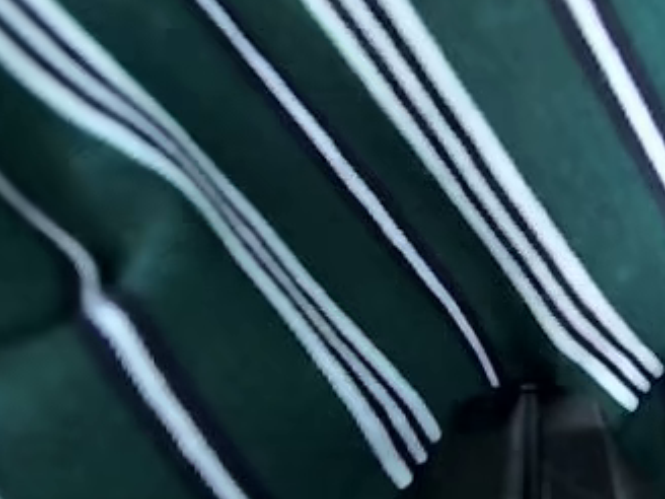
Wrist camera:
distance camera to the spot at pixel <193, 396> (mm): 89
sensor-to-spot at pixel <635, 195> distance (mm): 81
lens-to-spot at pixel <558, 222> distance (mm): 82
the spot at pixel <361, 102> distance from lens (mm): 86
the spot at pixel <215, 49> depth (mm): 93
